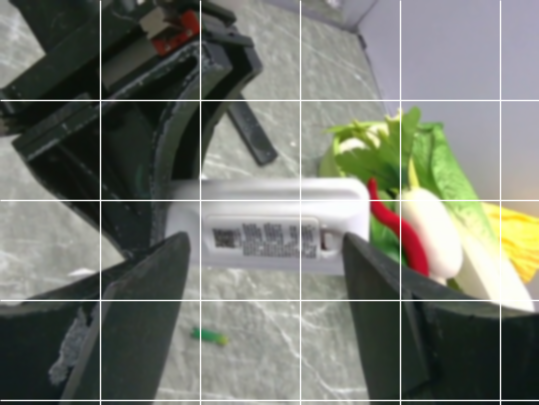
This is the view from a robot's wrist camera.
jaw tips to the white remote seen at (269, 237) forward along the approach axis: 0.3 inches
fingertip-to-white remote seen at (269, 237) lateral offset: Right 0.1 inches
